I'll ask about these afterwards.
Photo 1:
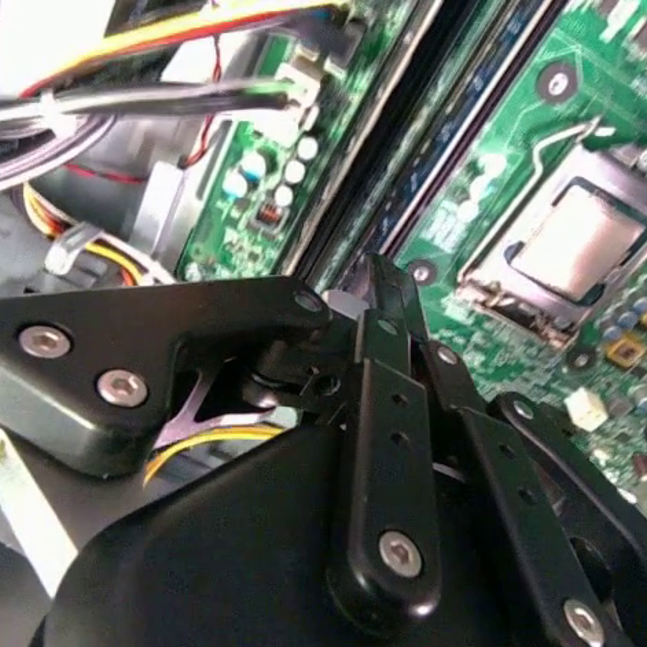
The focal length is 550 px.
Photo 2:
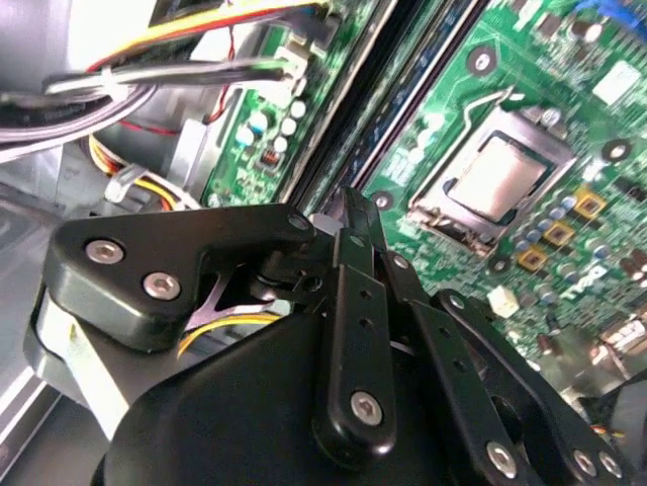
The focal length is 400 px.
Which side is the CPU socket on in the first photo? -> right
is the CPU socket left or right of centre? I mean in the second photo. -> right
